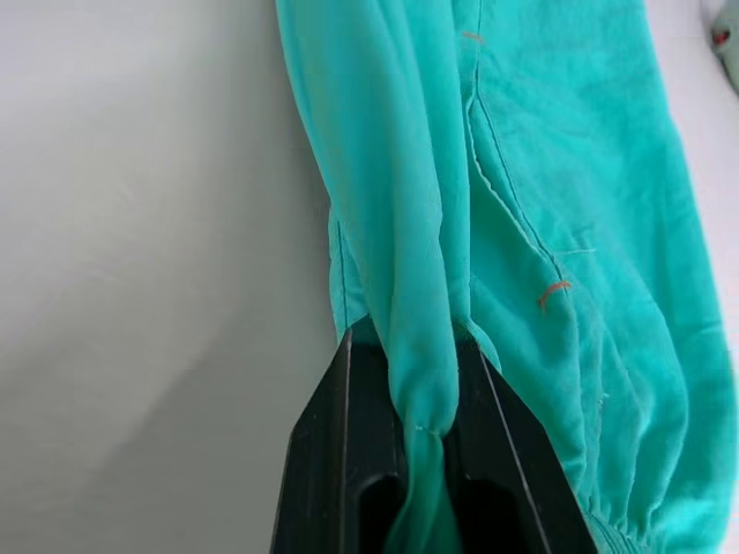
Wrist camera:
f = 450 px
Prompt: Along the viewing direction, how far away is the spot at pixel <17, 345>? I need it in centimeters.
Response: 8.6 cm

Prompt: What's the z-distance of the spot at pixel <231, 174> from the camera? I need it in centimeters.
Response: 11.9 cm

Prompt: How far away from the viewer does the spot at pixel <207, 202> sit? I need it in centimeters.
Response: 11.3 cm

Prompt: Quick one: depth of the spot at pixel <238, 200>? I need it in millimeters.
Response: 117 mm

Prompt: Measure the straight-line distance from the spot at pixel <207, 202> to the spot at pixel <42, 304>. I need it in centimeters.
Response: 4.2 cm

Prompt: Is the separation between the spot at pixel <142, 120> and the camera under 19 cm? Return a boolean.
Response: True

